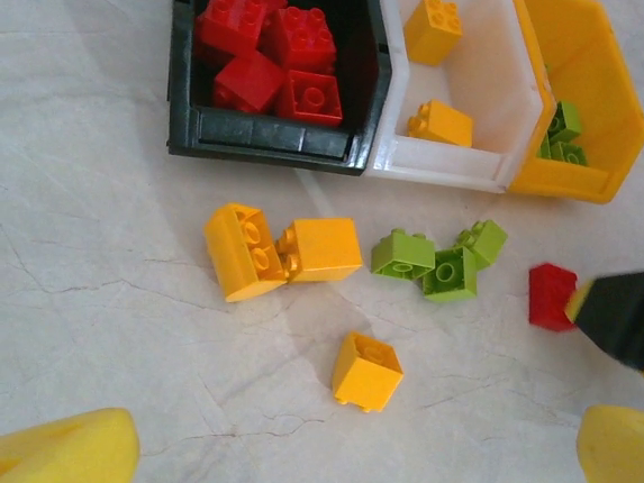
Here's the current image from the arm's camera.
To be horizontally centred in the photo, the red brick @ (552, 297) would need to move left.
The red brick @ (552, 297) sits, compared with the single yellow-orange brick @ (368, 372), to the right in the photo.
Vertical direction of the single yellow-orange brick @ (368, 372) from the red brick @ (552, 297) in the frame: down
